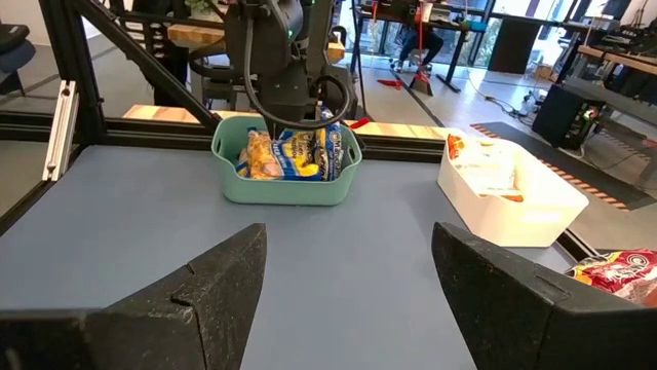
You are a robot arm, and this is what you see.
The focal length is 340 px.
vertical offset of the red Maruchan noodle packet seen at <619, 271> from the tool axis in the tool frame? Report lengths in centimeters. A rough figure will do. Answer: The TCP, moving up or down in the gripper's own frame to center on the red Maruchan noodle packet seen at <619, 271>, needs to go 13 cm down.
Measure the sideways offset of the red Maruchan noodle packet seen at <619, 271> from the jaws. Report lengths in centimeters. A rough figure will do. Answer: Roughly 26 cm to the right for the red Maruchan noodle packet seen at <619, 271>.
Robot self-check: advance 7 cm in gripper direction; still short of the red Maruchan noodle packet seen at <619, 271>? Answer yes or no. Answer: Yes.
